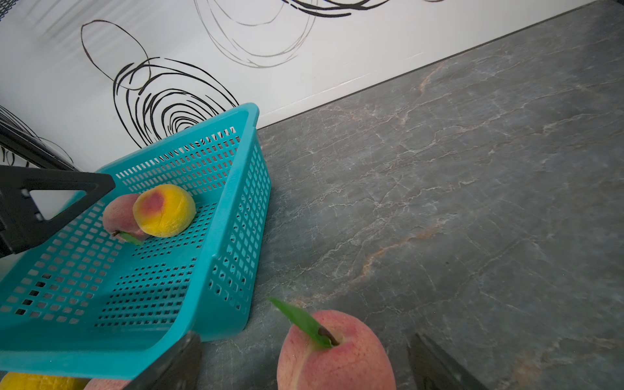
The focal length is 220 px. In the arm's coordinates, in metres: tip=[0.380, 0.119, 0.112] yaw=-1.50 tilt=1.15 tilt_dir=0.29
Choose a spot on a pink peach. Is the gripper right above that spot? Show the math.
Pink peach: pixel (337, 358)
Going straight down, the gripper lands at: (345, 333)
Error right in the image ≈ -0.002 m
Error up in the image ≈ -0.012 m
Image right, in the arm's axes = (cos(yaw), sin(yaw)) = (cos(-1.50), sin(-1.50)) = (0.071, -0.997)
Image up, in the arm's axes = (-sin(yaw), cos(yaw)) = (0.997, 0.071)
Move = error right * image right + error up * image up = -0.002 * (0.071, -0.997) + (-0.012) * (0.997, 0.071) = (-0.012, 0.001) m
Goal = tip + move = (0.380, 0.119) + (-0.012, 0.001) = (0.368, 0.120) m
Distance to move = sqrt((-0.012)^2 + 0.001^2) = 0.012 m
Lined up (within 0.02 m)? 0.012 < 0.02, so yes
